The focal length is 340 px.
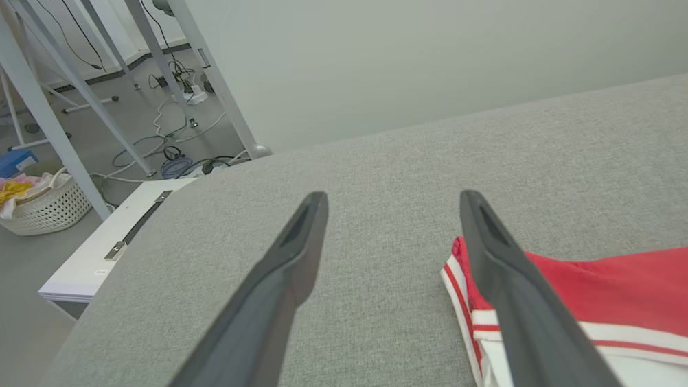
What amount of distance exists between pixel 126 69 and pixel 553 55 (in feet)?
8.792

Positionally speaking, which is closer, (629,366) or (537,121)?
(629,366)

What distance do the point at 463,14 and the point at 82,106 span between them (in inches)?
105.37

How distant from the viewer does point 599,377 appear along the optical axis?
0.050m

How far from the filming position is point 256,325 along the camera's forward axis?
6.8cm

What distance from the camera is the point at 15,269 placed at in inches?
45.67

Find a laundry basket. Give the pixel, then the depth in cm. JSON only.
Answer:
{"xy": [43, 204], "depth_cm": 112.1}

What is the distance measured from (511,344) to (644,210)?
25.2 cm

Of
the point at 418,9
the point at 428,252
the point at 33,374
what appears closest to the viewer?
the point at 428,252

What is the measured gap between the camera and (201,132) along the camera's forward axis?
5.197 feet

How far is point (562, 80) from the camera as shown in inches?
22.96

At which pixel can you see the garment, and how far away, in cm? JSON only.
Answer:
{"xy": [668, 280], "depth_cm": 17.4}

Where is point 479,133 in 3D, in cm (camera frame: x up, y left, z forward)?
(6.9, -15.6, 36.7)

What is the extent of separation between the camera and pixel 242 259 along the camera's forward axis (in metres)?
0.319

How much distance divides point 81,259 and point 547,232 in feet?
2.867

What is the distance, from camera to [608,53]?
1.783ft

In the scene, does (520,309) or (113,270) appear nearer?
(520,309)

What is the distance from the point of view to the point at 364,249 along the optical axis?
282mm

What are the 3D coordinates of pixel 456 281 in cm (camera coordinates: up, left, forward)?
(-5.9, -7.6, 22.1)
